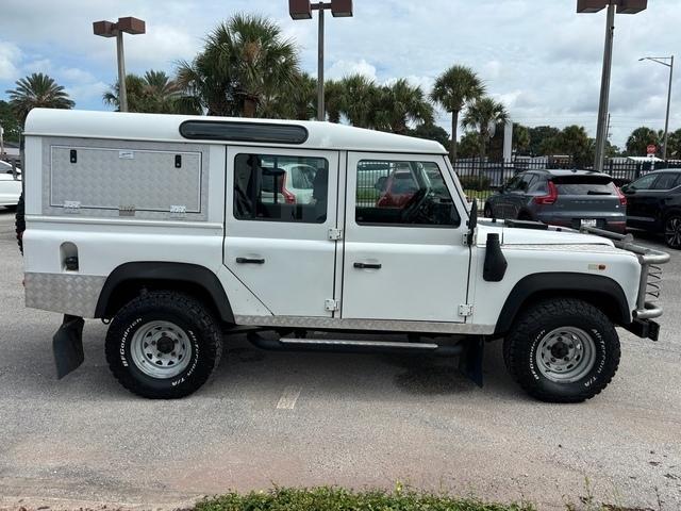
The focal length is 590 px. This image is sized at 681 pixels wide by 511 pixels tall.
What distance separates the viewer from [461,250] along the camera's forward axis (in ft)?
13.6

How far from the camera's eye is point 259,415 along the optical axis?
4098 mm

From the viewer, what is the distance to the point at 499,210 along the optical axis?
1247 cm

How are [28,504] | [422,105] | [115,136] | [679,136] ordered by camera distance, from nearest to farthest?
[28,504], [115,136], [422,105], [679,136]

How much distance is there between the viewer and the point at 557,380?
436 cm

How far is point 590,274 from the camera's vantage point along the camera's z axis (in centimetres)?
417

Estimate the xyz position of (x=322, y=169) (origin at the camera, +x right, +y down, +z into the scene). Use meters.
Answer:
(-0.12, -0.60, 4.13)

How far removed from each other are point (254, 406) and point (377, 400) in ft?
2.95

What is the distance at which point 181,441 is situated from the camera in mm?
3697

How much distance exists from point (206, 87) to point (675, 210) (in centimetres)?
1135

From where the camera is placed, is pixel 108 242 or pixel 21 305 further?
pixel 21 305

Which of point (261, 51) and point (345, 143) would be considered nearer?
point (345, 143)

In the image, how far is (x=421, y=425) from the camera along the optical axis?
398cm

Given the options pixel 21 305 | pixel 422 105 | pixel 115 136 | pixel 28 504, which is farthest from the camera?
pixel 422 105

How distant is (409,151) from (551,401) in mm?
2106

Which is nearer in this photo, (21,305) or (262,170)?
(262,170)

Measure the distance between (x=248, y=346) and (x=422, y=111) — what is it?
94.0ft

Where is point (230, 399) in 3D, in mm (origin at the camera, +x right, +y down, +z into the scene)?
(-812, 1063, 4367)

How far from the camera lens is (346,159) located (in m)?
4.12

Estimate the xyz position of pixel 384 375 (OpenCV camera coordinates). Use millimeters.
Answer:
(368, 997, 4934)

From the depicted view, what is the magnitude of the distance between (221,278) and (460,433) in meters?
1.92

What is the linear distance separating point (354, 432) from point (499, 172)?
19.6m

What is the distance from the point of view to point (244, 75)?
50.0 ft
